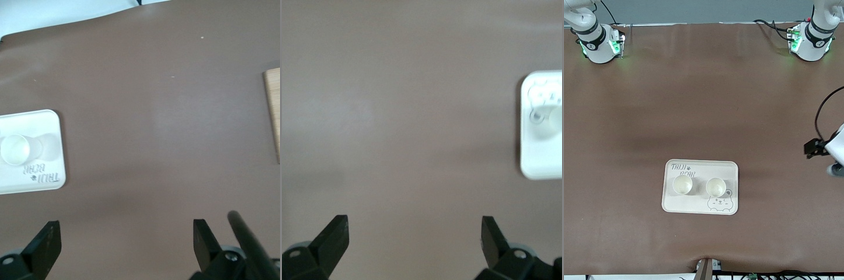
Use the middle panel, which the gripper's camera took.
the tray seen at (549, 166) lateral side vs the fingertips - right
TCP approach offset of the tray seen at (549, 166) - 324 millimeters
